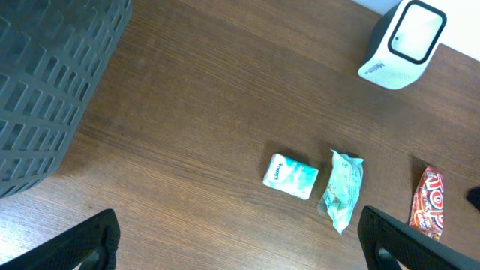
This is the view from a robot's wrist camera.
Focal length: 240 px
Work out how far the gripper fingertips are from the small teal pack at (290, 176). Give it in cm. Something like 30.1 centimetres.
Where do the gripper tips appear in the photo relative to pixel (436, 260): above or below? The gripper tips appear above pixel (436, 260) in the photo.
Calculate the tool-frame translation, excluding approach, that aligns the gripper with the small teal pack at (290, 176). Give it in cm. Shift 7.9 centimetres to the right and 15.5 centimetres down.
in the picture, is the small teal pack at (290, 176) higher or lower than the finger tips In the picture, the small teal pack at (290, 176) appears higher than the finger tips.
